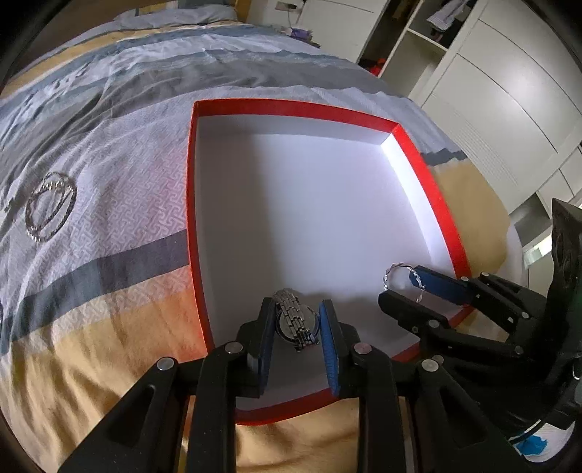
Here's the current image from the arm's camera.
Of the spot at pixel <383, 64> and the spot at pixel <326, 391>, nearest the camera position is the spot at pixel <326, 391>.
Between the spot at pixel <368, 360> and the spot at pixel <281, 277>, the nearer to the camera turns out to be the spot at pixel <368, 360>.
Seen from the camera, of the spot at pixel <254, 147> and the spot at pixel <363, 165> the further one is the spot at pixel <363, 165>.
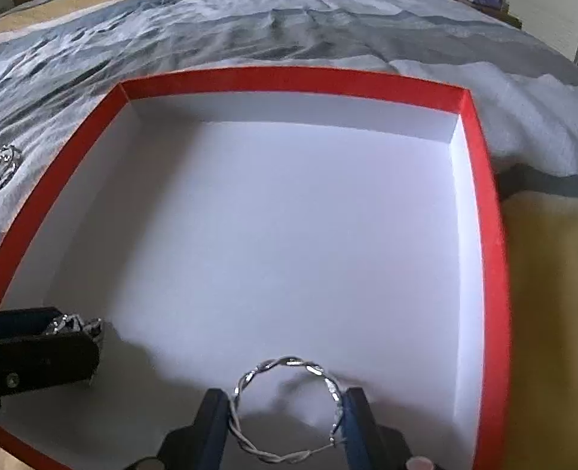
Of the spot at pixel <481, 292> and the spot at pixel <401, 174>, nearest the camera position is the spot at pixel <481, 292>.
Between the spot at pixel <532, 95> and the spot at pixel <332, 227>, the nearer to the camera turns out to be the spot at pixel <332, 227>.
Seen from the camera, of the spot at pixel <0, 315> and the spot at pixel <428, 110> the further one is the spot at pixel <428, 110>.
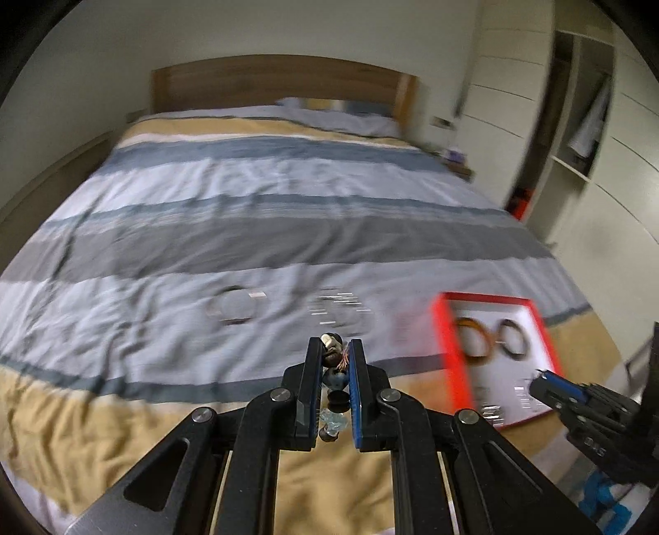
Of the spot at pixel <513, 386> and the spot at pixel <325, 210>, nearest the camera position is the spot at pixel <513, 386>.
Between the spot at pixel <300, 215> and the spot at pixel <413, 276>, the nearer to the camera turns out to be the spot at pixel <413, 276>.
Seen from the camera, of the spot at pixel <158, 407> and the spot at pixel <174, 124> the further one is the spot at pixel <174, 124>.
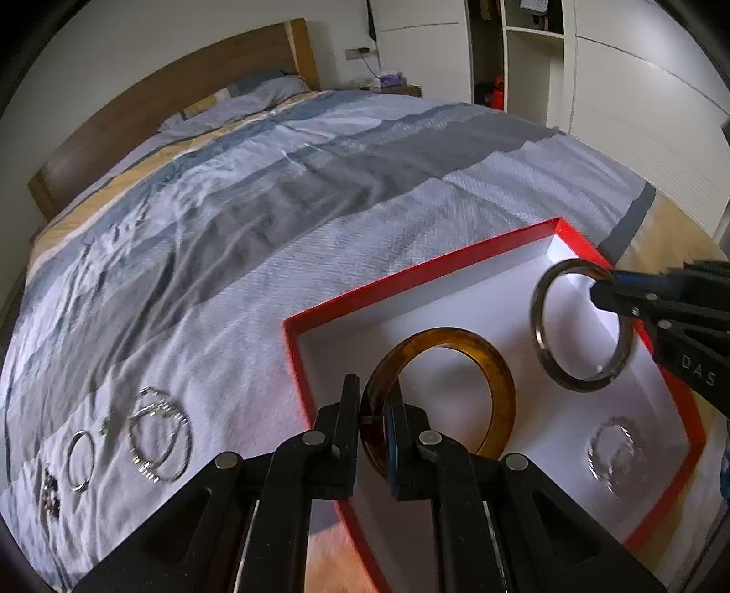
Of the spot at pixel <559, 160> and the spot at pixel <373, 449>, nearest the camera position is the spot at pixel <373, 449>.
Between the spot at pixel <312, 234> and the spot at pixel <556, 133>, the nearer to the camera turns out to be the spot at pixel <312, 234>.
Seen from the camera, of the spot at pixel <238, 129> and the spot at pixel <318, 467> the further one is the spot at pixel <238, 129>.
